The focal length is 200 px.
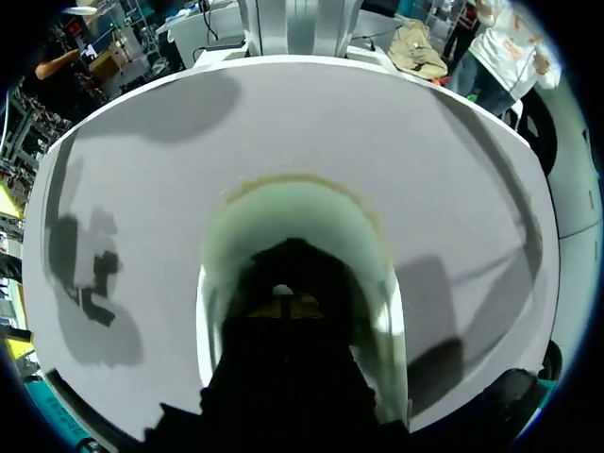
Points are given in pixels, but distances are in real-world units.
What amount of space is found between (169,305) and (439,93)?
1.557ft

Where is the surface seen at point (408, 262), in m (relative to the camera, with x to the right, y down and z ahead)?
(0.097, 0.032, 0.150)

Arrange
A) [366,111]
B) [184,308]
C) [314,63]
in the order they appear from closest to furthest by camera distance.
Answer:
[184,308] < [366,111] < [314,63]

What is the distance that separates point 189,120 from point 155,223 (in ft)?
0.400

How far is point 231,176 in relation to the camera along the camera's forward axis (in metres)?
0.164

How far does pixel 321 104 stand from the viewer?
19.0cm

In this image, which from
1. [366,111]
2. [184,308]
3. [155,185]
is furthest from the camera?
[366,111]

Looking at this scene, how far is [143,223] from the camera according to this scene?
0.497 feet

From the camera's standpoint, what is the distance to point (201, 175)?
6.46 inches

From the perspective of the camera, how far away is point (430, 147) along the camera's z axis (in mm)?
183

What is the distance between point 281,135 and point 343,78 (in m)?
0.136

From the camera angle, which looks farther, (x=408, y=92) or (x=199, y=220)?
(x=408, y=92)

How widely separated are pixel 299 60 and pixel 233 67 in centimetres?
9.7

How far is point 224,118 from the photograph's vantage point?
0.182m

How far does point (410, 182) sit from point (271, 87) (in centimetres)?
18.9

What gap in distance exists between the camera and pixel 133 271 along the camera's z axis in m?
0.140

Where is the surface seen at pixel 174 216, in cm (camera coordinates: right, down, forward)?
(-10.7, -0.8, 15.4)

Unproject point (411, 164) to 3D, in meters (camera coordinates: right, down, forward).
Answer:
(0.120, -0.063, 0.174)

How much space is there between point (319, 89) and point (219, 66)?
6.51 inches

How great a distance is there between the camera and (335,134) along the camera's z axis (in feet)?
0.586

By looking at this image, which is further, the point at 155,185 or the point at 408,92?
the point at 408,92

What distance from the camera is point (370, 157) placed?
0.569ft

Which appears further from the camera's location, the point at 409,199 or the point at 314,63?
the point at 314,63
